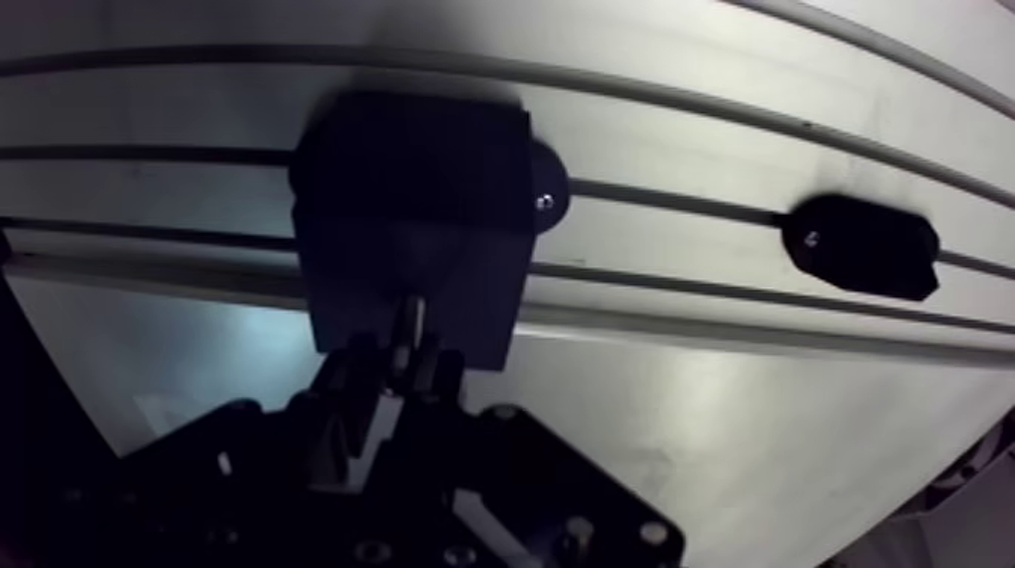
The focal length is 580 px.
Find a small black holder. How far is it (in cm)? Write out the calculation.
Location: (428, 182)
Opposite edges: (294, 214), (534, 241)
Size in the image = √((534 − 294)² + (241 − 214)²) = 242 px
Actual size ≈ 7.4 cm
Distance = focal length × actual size ÷ size in the image = 580 × 7.4 ÷ 242 = 17.7 cm
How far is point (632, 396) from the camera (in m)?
0.338
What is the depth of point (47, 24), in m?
0.175
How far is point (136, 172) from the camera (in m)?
0.235
